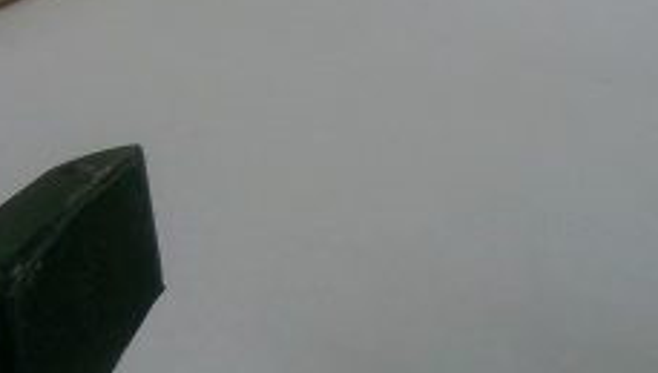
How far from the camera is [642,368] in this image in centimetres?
15.2

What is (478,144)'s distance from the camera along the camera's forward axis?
9.28 inches

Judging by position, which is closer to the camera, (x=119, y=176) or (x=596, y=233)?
(x=119, y=176)

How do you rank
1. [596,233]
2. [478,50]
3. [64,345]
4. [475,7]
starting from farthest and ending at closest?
[475,7] > [478,50] > [596,233] > [64,345]

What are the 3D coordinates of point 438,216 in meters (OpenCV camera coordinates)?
(0.037, 0.010, 0.208)

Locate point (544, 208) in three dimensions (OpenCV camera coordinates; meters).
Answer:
(0.072, 0.007, 0.203)

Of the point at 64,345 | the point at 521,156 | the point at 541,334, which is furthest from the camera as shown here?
the point at 521,156

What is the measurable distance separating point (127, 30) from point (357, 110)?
0.550ft

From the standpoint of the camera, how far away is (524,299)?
0.576 feet

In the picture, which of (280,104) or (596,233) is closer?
(596,233)

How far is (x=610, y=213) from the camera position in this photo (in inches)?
7.69

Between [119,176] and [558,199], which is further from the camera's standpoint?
[558,199]

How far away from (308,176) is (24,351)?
17.2 centimetres

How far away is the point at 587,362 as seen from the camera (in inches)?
6.14

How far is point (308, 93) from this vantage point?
11.15 inches

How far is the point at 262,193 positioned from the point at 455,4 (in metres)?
0.17

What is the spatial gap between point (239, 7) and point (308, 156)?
16.1cm

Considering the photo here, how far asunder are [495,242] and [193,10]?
10.05 inches

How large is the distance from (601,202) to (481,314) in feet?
0.20

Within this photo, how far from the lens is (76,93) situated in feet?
1.03

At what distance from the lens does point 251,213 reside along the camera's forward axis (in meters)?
0.23

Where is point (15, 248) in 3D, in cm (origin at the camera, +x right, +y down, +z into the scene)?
(-3.3, 0.7, 7.0)

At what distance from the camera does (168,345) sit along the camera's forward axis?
18.5 cm
